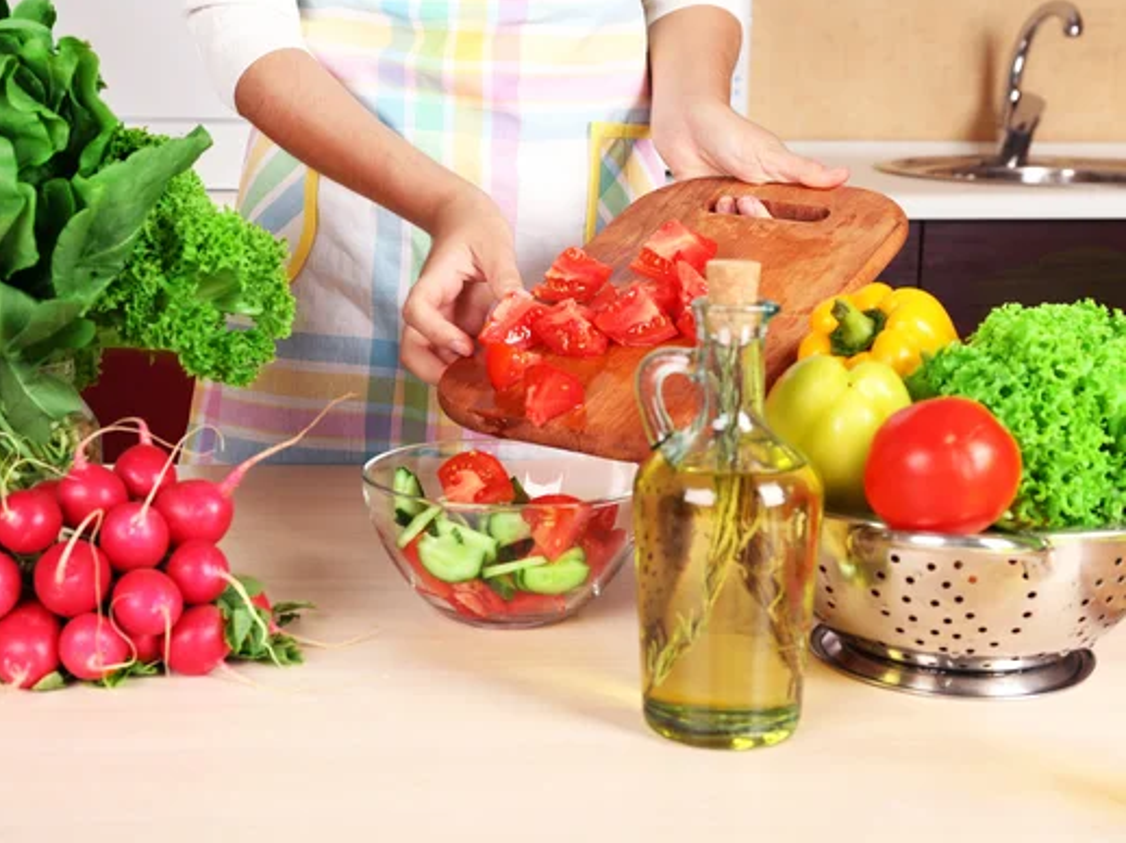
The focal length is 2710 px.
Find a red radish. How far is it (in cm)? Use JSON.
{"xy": [211, 498], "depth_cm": 130.2}
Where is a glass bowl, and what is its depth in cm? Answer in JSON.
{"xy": [503, 537], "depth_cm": 131.2}
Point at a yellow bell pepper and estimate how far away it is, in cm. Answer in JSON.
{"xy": [879, 326], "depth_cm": 140.1}
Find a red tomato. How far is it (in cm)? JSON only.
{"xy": [942, 468], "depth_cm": 120.8}
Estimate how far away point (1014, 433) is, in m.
1.25
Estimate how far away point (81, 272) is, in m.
1.31
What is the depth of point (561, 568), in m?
1.33
